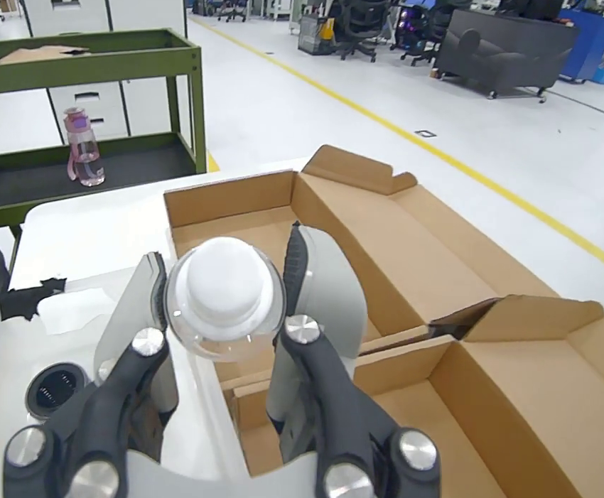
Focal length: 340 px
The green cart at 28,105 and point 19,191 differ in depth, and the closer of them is point 19,191.
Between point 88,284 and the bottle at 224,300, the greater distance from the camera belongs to point 88,284.
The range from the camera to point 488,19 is 301 cm.
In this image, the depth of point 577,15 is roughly 333 cm.
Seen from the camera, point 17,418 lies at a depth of 28 cm.
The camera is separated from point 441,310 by 38 cm.
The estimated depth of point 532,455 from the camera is 28 cm.
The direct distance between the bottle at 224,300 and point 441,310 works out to 33 cm.
